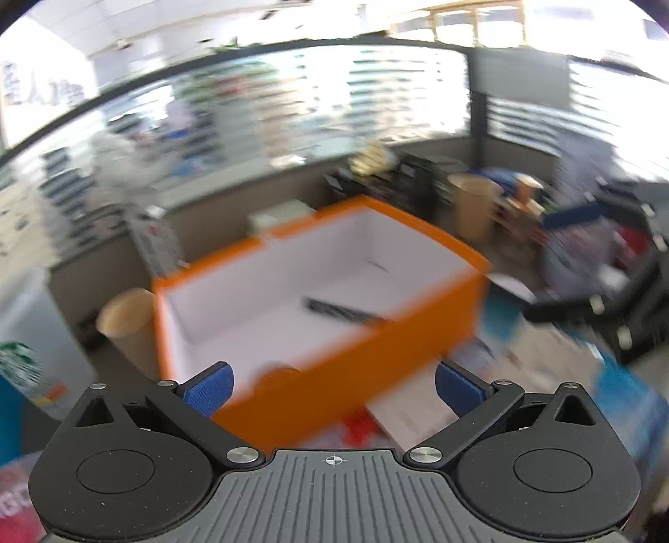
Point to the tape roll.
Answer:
[277, 371]

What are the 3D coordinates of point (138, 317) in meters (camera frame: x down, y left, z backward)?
(0.036, 0.241, -0.327)

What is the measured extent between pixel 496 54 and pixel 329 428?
0.737 meters

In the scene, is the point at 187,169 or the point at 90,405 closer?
the point at 90,405

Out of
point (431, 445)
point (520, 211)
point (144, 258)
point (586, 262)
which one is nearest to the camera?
point (431, 445)

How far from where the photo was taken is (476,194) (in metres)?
0.430

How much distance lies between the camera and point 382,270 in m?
0.441

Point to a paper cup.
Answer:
[129,321]

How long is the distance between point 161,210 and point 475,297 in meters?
0.400

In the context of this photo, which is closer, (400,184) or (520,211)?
(520,211)

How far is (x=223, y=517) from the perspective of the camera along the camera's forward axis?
0.137ft

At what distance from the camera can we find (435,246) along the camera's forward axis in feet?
1.062

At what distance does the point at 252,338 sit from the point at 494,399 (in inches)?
12.92

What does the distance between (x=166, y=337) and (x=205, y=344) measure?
0.124m

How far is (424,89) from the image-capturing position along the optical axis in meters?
0.516

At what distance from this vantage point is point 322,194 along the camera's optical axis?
20.97 inches

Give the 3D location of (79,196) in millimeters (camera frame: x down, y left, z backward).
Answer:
(-142, 393, -344)

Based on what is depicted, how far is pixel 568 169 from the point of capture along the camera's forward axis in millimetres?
284

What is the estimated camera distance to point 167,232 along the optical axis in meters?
0.383
